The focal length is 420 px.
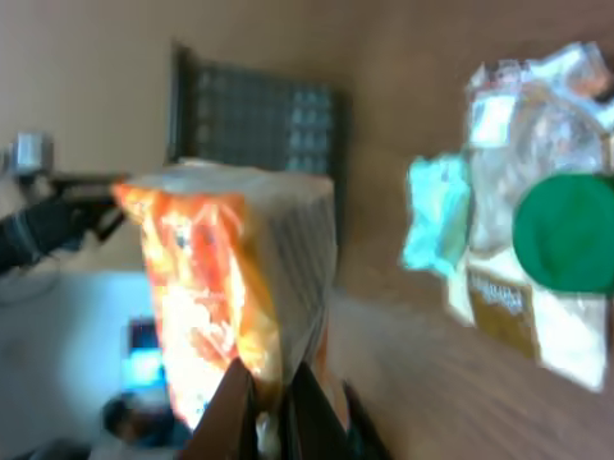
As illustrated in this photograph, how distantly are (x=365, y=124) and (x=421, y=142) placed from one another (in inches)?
5.96

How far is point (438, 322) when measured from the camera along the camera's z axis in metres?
0.450

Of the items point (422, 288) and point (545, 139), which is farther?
point (422, 288)

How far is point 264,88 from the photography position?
22.94 inches

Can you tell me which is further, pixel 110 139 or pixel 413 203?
pixel 110 139

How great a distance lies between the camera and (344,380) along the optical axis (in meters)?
0.666

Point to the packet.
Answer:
(234, 267)

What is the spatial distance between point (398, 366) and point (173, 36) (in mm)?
744

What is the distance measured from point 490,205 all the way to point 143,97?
70.4 centimetres

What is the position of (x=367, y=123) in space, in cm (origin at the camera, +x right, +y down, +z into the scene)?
(8.8, -15.6, 61.3)

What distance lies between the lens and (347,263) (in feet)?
2.182

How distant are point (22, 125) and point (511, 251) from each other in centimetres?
81.7

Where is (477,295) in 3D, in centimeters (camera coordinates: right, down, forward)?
(14.5, 5.6, 36.2)

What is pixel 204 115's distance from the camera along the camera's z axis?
55.4cm

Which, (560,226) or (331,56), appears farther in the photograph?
(331,56)

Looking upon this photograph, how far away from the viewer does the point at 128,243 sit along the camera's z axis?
84.3cm

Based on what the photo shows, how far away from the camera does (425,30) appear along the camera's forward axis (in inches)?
18.92

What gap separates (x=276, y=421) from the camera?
0.267 feet
